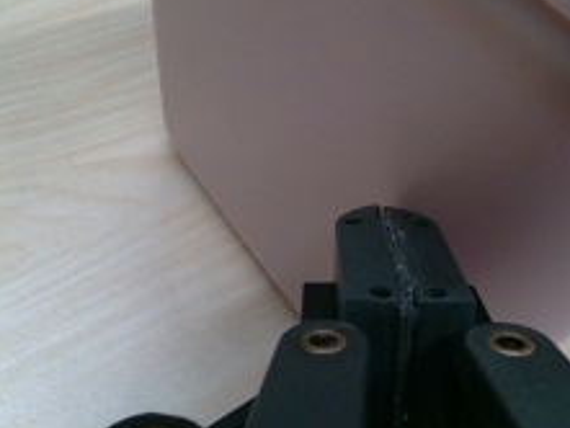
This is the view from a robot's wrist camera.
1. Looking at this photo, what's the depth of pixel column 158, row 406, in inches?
6.1 inches.
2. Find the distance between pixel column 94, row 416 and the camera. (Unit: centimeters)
15.0 centimeters.
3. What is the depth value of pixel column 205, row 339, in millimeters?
167 millimeters.
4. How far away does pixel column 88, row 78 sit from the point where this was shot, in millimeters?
228 millimeters.
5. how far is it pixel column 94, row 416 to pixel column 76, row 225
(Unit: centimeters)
6.3 centimeters.
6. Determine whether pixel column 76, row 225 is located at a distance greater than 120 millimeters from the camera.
Yes.
